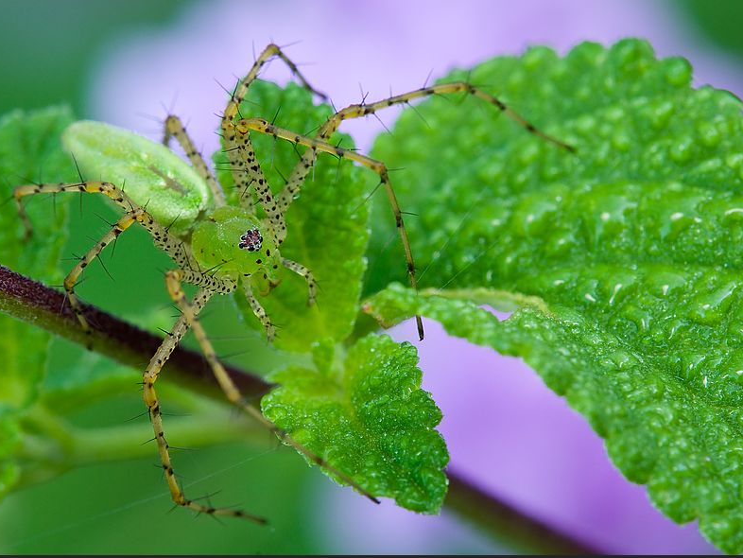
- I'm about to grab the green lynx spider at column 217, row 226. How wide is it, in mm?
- around 25mm
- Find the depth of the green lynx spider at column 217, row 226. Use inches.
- around 4in
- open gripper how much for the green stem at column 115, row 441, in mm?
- around 2mm
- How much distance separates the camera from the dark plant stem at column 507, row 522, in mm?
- around 84mm
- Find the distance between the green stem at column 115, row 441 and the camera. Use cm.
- around 9cm
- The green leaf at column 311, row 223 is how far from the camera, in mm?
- around 82mm
